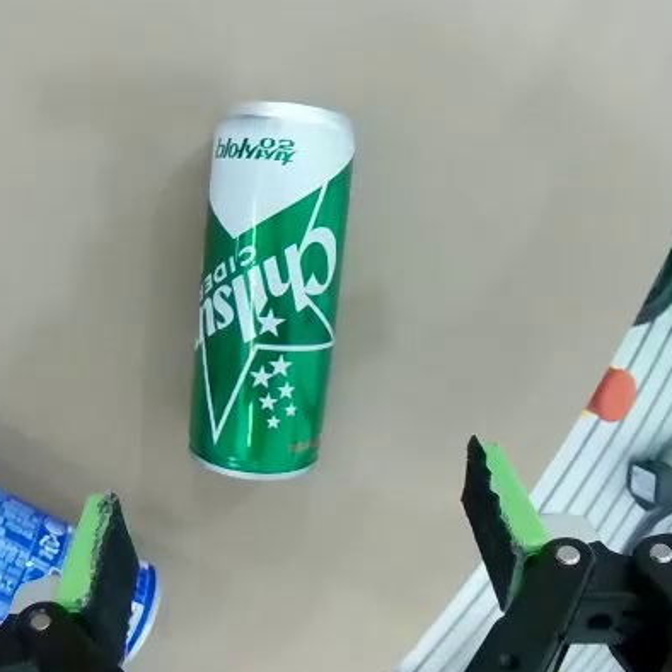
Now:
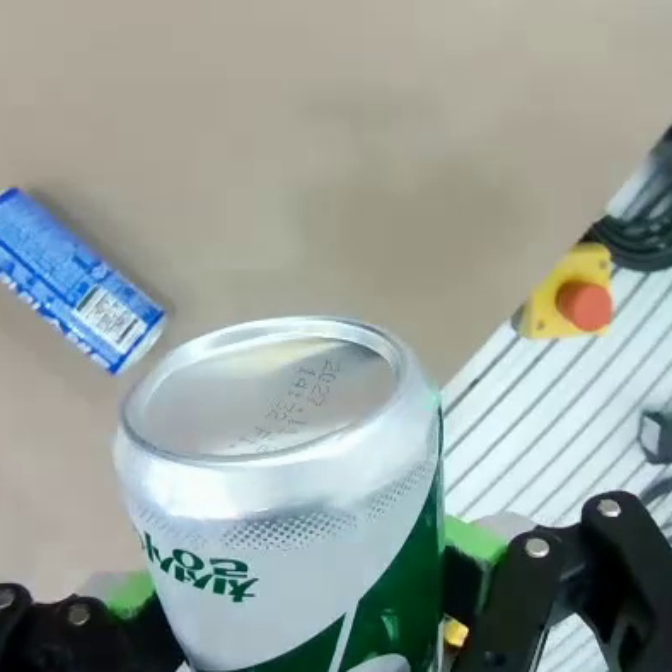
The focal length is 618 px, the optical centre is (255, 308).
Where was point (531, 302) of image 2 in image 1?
hidden
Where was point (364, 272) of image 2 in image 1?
[401, 445]
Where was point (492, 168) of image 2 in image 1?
[538, 279]
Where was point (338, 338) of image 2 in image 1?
moved
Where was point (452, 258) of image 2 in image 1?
[501, 401]
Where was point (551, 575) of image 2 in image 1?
on the gripper
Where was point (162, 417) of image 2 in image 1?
moved
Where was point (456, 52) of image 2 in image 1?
[488, 130]
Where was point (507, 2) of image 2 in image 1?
[538, 56]
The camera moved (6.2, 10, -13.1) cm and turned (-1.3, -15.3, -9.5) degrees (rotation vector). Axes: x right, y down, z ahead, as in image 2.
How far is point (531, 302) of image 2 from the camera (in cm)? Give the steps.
Match in image 1: hidden, so can't triangulate
Depth by eye: about 46.5 cm
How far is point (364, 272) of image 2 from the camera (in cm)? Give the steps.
Match in image 1: (401, 445)
Lens distortion: small
Corrected for the turn = (401, 445) rotated by (1.3, 15.3, 9.5) degrees = (562, 482)
Parallax in y = 482 - 272 = 210 px
Pixels from centre = 482 - 308 = 174 px
Depth = (focal length * move down - pixels from centre * move ahead) / parallax = (618 * 10 - 174 * (-13.1)) / 210 = (6180 - (-2279.4)) / 210 = 8459.4 / 210 = 40.3 cm
